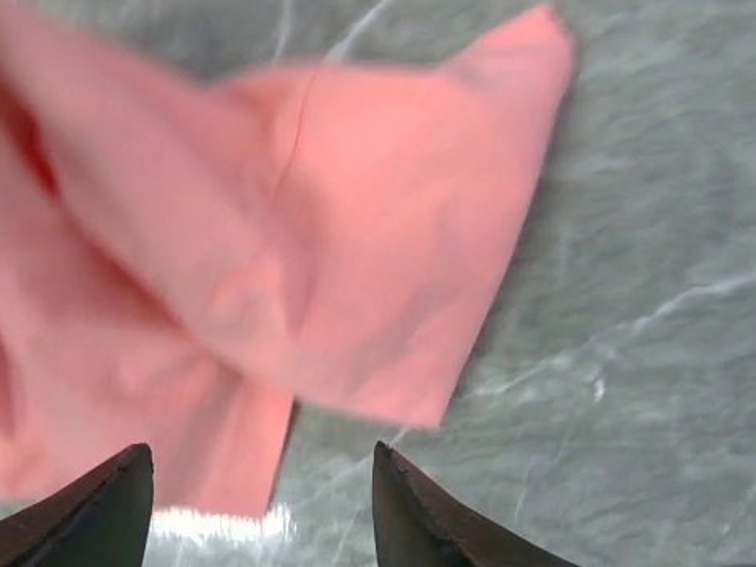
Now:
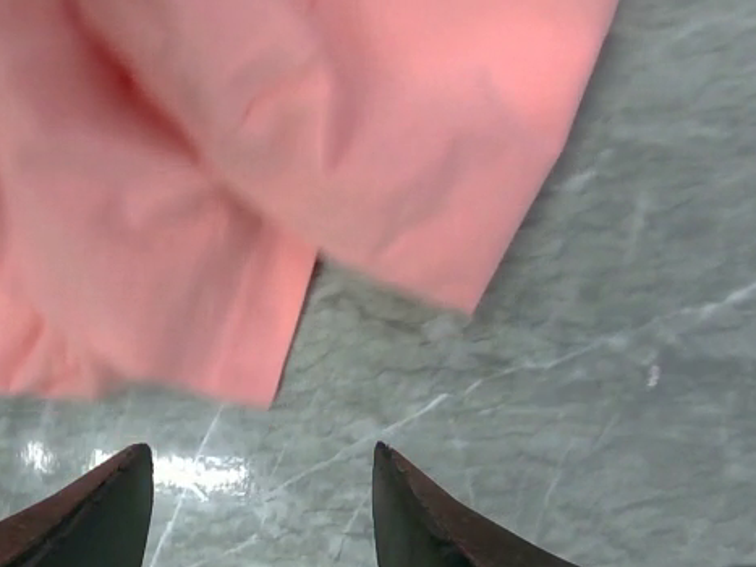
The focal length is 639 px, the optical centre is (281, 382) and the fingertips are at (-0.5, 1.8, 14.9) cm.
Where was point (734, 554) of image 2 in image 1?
[702, 553]
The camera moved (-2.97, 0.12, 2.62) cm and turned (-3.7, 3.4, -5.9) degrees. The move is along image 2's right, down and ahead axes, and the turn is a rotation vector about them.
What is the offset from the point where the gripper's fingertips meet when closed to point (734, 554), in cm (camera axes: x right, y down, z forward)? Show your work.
Same point in image 1: (702, 553)
Lens distortion: small
Without the rotation = (702, 553) rotated by (3.7, -3.4, 5.9) degrees = (627, 542)
Shift in x = 627 - 734 = -107 px
Pixels from centre = 627 - 281 = 346 px
Depth = (focal length * move right - pixels from centre * move ahead) / shift = (639 * (-2.97) - 346 * 2.62) / (-107) = (-1897.83 - 906.52) / (-107) = -2804.35 / (-107) = 26.2 cm
Right of the camera ~ 18.8 cm
Down from the camera ~ 7.2 cm
From the fingertips = (right, down, depth) - fingertips = (18.8, 7.2, 26.2) - (-0.5, 1.8, 14.9) = (19.3, 5.4, 11.3) cm
Between the fingers? no
